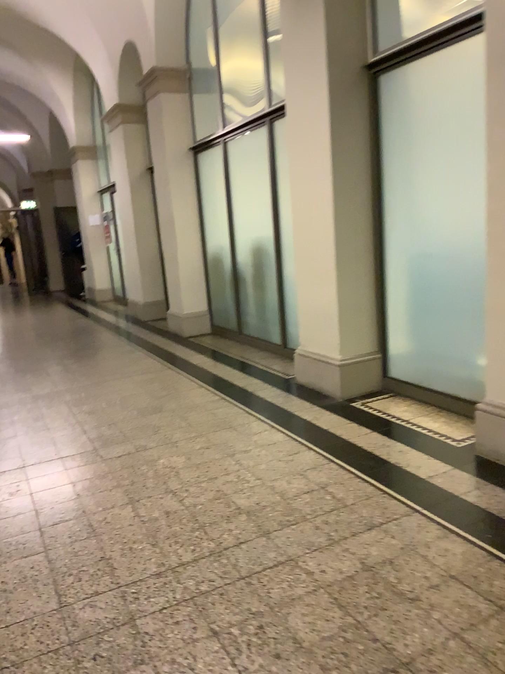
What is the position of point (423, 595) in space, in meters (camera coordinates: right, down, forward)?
(0.56, 0.86, 1.81)

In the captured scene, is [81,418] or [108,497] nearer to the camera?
[108,497]

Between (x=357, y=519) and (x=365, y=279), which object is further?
(x=365, y=279)

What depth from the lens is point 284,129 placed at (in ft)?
13.0

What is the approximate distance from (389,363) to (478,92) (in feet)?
6.24

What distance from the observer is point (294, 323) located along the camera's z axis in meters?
4.63

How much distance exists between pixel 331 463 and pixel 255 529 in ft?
2.31

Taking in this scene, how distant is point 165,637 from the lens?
1.71 m

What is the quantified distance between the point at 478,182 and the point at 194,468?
214 centimetres

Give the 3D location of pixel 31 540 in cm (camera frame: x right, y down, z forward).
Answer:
(-92, 88, 233)

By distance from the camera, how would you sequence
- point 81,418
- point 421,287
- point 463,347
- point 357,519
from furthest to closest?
1. point 81,418
2. point 421,287
3. point 463,347
4. point 357,519

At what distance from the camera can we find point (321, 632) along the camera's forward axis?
1.68m

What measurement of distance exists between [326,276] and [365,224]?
0.46 m

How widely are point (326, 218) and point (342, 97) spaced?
78 centimetres

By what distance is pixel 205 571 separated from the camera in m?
2.03

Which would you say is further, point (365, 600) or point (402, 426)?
point (402, 426)

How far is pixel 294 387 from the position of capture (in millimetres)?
4250

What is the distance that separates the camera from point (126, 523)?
239 cm

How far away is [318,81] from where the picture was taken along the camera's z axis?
3.59 meters

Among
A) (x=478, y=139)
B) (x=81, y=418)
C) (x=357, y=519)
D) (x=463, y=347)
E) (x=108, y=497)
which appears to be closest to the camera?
(x=357, y=519)

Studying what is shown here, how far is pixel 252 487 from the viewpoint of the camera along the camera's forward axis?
8.68 feet

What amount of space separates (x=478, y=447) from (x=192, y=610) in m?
1.67

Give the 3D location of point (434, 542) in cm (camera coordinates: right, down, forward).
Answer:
(69, 80, 210)
